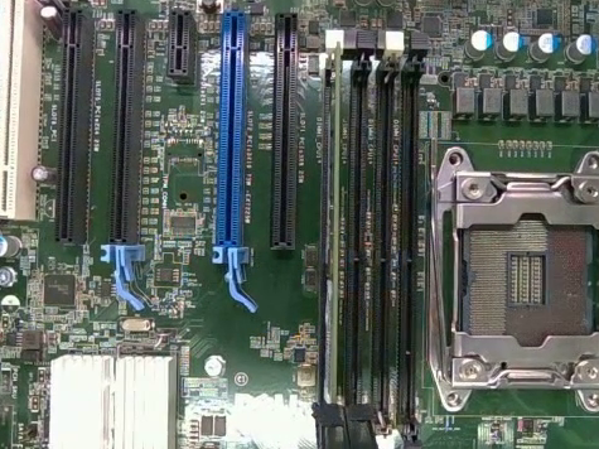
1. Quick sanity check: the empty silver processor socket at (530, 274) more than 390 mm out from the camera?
Nope.
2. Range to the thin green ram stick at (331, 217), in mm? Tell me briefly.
Somewhere near 192 mm.
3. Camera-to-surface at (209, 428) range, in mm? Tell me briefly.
Roughly 192 mm.
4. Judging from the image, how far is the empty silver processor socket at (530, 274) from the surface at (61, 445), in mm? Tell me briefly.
~190 mm
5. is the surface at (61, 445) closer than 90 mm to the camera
Nope.
